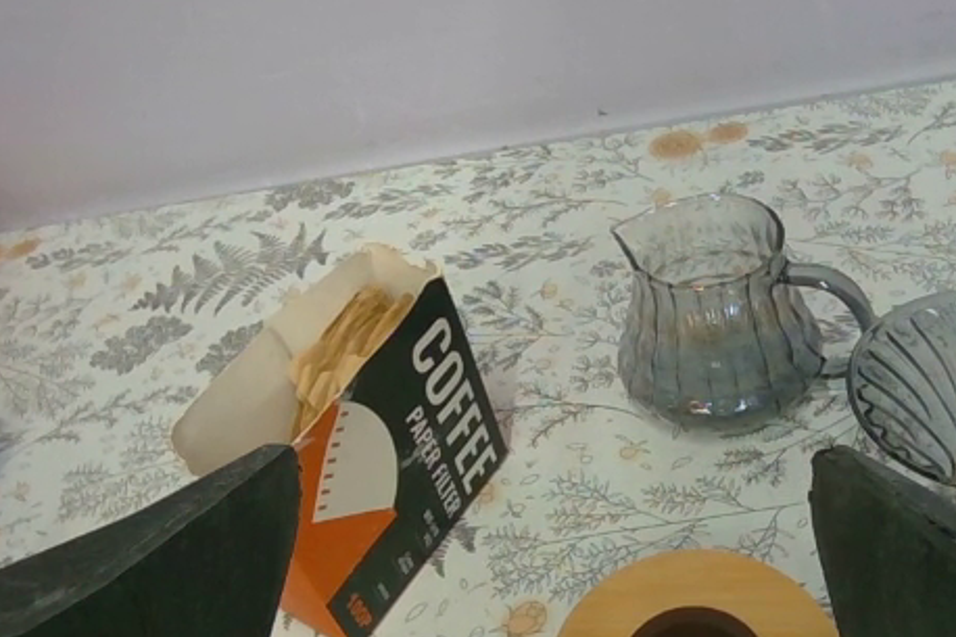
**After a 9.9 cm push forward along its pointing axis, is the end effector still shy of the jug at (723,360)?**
yes

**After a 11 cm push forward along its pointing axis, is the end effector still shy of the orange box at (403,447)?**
yes

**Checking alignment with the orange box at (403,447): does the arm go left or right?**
left

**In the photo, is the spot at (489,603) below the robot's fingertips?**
yes

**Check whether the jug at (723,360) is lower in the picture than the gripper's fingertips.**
no

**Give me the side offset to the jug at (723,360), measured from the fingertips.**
right: 0.082 m

